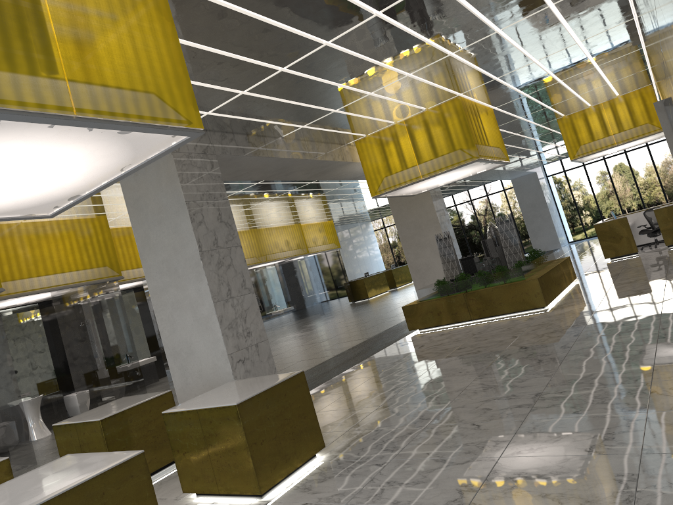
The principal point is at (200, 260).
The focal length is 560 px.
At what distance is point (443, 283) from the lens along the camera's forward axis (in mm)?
16427

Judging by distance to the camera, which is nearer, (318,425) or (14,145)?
(14,145)

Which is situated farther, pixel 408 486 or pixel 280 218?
pixel 280 218

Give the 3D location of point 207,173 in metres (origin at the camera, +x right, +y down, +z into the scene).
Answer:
(0.15, -1.79, 11.45)

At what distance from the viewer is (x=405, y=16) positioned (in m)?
8.84

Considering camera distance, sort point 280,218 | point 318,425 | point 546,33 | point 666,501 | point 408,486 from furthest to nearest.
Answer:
1. point 280,218
2. point 546,33
3. point 318,425
4. point 408,486
5. point 666,501

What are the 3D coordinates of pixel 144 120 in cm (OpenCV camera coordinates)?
(-54, -136, 543)

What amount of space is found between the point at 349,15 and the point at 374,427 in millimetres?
6047

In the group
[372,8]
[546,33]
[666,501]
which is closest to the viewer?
[666,501]

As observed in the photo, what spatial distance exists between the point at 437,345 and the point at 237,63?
8.53 meters

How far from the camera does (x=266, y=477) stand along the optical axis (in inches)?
256

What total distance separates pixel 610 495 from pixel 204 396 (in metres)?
4.48

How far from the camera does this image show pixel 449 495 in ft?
17.3

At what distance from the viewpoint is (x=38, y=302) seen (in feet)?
60.2

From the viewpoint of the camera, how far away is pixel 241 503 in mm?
6548

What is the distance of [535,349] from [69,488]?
9131 millimetres

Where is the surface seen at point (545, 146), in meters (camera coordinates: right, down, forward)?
(18.69, -6.16, 30.29)

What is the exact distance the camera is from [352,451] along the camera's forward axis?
733cm

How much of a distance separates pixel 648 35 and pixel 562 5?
2596mm

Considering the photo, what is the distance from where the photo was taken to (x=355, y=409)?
9.44 metres

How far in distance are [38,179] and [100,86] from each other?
1550 millimetres

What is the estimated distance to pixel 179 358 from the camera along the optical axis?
1129cm

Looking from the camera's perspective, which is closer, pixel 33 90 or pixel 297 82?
pixel 33 90
